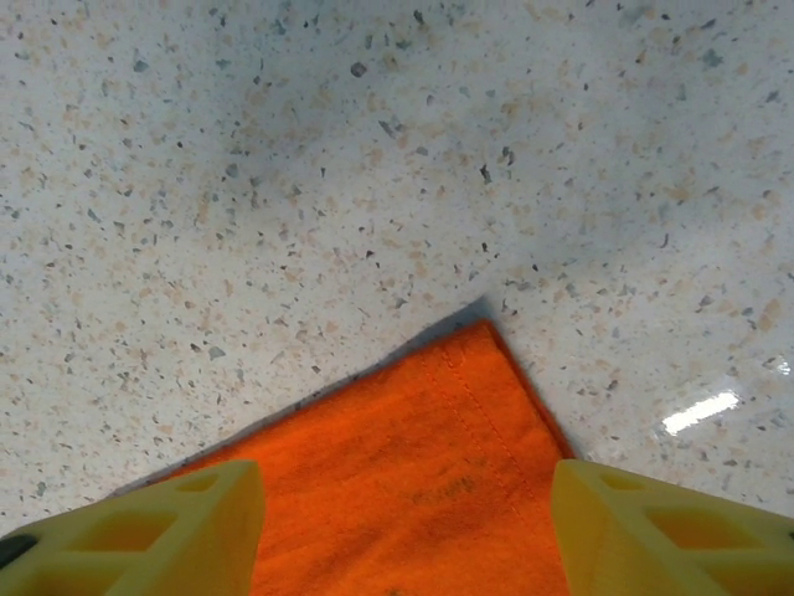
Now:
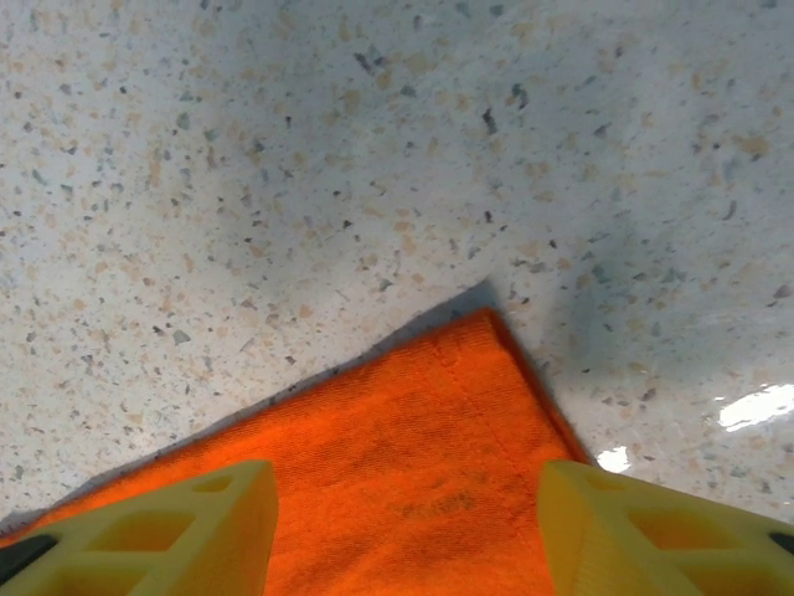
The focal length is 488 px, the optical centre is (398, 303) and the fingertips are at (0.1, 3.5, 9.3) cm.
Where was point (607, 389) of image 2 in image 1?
[580, 382]
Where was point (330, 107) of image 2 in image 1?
[358, 161]
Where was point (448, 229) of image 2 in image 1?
[453, 256]
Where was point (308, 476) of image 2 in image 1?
[328, 471]
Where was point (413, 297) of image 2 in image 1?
[424, 312]
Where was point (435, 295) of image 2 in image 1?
[442, 310]
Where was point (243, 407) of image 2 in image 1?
[271, 413]
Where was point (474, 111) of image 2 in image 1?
[473, 166]
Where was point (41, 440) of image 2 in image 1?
[68, 455]
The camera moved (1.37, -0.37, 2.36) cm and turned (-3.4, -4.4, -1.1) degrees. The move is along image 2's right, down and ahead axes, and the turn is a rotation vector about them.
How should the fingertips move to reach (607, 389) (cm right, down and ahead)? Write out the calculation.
In image 1: (580, 382)
Lens distortion: small
Without the rotation = (580, 382) rotated by (3.4, 4.4, 1.1) degrees = (621, 358)
Shift in y = 358 − 389 = -31 px
Pixels from centre = 358 − 303 = 55 px
Depth = (focal length × move down − pixels from centre × move ahead) / shift = (488 × (-0.37) − 55 × 2.36) / (-31) = (-180.56 − 129.8) / (-31) = -310.36 / (-31) = 10.0 cm
Right of the camera = (x − centre x) × depth / focal length = (607 − 398) × 10.0 / 488 = 4.3 cm
Down from the camera = (y − centre y) × depth / focal length = (389 − 303) × 10.0 / 488 = 1.8 cm
Offset = (right, down, depth) − fingertips = (4.3, 1.8, 10.0) − (0.1, 3.5, 9.3) = (4.2, -1.7, 0.7) cm
Would the fingertips close on that exact spot? maybe
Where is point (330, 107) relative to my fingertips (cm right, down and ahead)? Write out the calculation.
In image 1: (358, 161)
Lens distortion: small
Without the rotation = (358, 161) rotated by (3.4, 4.4, 1.1) degrees = (398, 129)
Shift in x = 398 − 330 = 68 px
Pixels from centre = 398 − 398 = 0 px
Depth = (focal length × move right − pixels from centre × move ahead) / shift = (488 × 1.37 − 0 × 2.36) / 68 = (668.56 − 0) / 68 = 668.56 / 68 = 9.8 cm
Right of the camera = (x − centre x) × depth / focal length = (330 − 398) × 9.8 / 488 = -1.4 cm
Down from the camera = (y − centre y) × depth / focal length = (107 − 303) × 9.8 / 488 = -3.9 cm
Offset = (right, down, depth) − fingertips = (-1.4, -3.9, 9.8) − (0.1, 3.5, 9.3) = (-1.5, -7.4, 0.5) cm
Would the fingertips close on that exact spot? no
